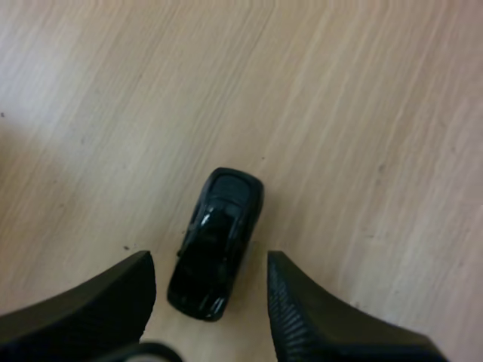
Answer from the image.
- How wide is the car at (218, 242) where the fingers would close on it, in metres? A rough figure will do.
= 0.03
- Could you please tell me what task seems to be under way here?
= Possibly picking up or placing an object
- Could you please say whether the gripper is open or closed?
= It looks open
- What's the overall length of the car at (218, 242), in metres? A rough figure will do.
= 0.07
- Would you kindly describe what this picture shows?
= A small, shiny black object that looks like a toy car sits on a light wood-grain surface, with dark gripper fingers at the bottom of the view.
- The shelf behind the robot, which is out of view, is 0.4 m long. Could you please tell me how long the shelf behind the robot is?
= The shelf behind the robot is 0.4 m long.
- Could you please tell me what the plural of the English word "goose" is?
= The plural of "goose" is "geese".
